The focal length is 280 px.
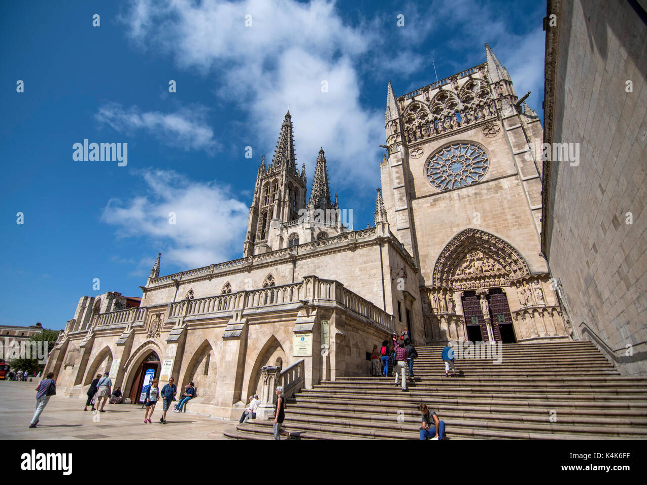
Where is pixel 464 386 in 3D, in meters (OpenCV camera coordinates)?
(3.70, 3.77, 7.38)

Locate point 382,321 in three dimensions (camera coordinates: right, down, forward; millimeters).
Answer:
(2701, 3599, 12805)

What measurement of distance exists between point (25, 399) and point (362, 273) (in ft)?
52.2

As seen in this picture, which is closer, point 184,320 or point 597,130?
point 597,130

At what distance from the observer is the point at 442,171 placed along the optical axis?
72.0 ft

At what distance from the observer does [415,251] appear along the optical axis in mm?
19350

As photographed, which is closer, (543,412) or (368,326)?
(543,412)

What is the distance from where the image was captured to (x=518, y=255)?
16876 millimetres

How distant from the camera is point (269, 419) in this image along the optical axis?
7.11 metres

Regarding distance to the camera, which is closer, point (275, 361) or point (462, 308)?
point (275, 361)

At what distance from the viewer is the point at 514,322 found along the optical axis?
16.2 meters

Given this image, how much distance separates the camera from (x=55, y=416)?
7963 mm

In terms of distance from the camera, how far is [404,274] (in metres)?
15.8

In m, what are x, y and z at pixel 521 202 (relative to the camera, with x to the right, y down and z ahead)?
(12.65, -2.56, 17.95)

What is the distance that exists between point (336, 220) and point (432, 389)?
47.4 metres

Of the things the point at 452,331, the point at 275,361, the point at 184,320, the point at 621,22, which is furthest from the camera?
the point at 452,331

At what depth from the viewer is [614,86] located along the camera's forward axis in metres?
4.96

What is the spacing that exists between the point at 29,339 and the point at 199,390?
5533 cm

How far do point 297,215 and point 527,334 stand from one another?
1735 inches

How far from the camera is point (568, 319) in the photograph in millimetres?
14000

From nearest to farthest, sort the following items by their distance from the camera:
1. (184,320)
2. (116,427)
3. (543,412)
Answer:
1. (543,412)
2. (116,427)
3. (184,320)

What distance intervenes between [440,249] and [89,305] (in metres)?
27.2
